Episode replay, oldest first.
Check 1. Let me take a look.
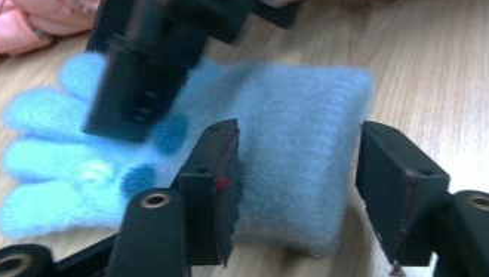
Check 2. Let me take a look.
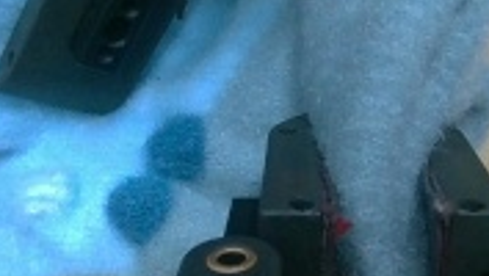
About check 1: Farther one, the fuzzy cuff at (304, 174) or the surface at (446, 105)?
The surface at (446, 105) is the farther one.
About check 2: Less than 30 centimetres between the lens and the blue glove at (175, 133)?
Yes.
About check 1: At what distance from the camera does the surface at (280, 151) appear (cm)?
10.0 centimetres from the camera.
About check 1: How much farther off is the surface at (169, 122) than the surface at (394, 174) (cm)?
4.8 centimetres behind.
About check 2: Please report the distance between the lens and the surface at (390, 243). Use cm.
That's 8.0 centimetres.
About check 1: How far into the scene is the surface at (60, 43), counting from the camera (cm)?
That's 18.8 centimetres.
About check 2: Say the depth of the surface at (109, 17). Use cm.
I'd estimate 11.1 centimetres.
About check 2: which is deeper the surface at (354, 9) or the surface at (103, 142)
The surface at (103, 142) is further.
